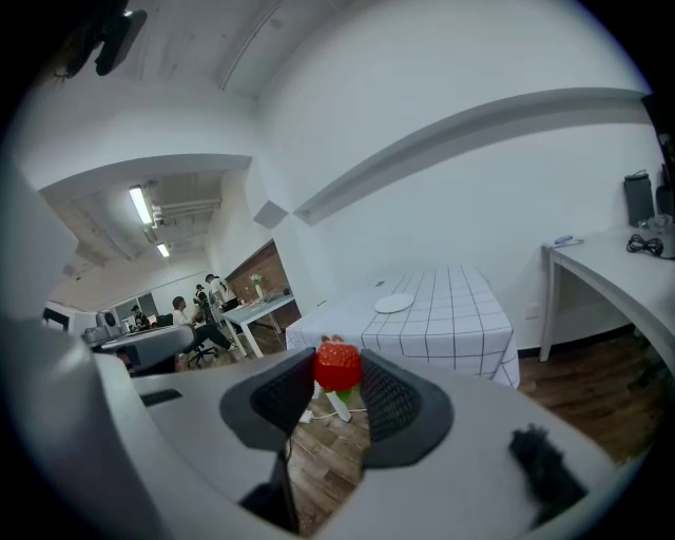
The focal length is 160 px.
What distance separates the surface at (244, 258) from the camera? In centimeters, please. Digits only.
235.4
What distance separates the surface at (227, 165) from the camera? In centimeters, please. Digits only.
111.4
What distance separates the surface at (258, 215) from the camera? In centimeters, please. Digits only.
132.4
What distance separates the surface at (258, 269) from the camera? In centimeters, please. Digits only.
231.5
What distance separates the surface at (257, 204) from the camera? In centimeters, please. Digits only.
126.5
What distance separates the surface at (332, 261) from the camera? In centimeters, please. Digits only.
135.2
